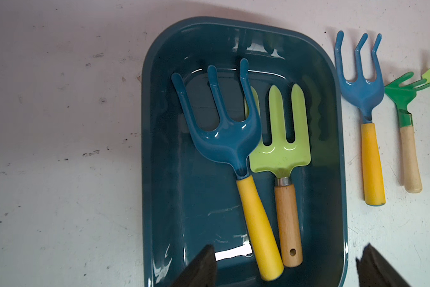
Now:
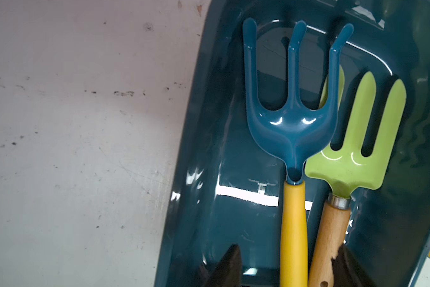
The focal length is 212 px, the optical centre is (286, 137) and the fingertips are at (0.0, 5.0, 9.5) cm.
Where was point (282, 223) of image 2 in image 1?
[244, 214]
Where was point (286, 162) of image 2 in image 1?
[232, 164]
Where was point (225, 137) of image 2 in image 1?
[180, 162]
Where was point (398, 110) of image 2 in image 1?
[301, 103]
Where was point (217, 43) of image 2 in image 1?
[154, 96]
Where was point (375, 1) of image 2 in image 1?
[264, 41]
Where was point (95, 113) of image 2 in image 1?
[69, 175]
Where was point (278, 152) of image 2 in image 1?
[224, 159]
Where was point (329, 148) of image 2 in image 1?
[263, 145]
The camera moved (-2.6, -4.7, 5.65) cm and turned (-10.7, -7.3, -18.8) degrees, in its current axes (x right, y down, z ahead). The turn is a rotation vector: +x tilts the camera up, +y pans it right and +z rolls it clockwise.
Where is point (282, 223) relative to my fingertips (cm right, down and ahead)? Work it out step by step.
In image 1: (244, 214)
Lens distortion: small
With the camera's turn undone = (244, 214) rotated by (10.7, 7.3, 18.8) degrees = (257, 159)
Parallax in y = 159 - 223 = -64 px
Pixels from centre = 159 - 137 = 22 px
Depth = (focal length * move down - pixels from centre * move ahead) / parallax = (212 * (-4.7) - 22 * 5.65) / (-64) = (-996.4 - 124.3) / (-64) = -1120.7 / (-64) = 17.5 cm
Right of the camera ≈ -0.3 cm
Down from the camera ≈ 6.6 cm
From the fingertips = (right, down, depth) - fingertips = (-0.3, 6.6, 17.5) - (0.0, 5.0, 9.5) = (-0.3, 1.6, 8.0) cm
Is that point where the fingertips would close? no
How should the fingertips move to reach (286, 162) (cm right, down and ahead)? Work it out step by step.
In image 1: (232, 164)
Lens distortion: small
With the camera's turn undone = (232, 164) rotated by (10.7, 7.3, 18.8) degrees = (260, 111)
Parallax in y = 111 - 162 = -51 px
Pixels from centre = 111 - 137 = -26 px
Depth = (focal length * move down - pixels from centre * move ahead) / parallax = (212 * (-4.7) - (-26) * 5.65) / (-51) = (-996.4 - (-146.9)) / (-51) = -849.5 / (-51) = 16.7 cm
Right of the camera ≈ 0.0 cm
Down from the camera ≈ 1.8 cm
From the fingertips = (right, down, depth) - fingertips = (0.0, 1.8, 16.7) - (0.0, 5.0, 9.5) = (0.0, -3.2, 7.2) cm
Is that point where the fingertips would close? no
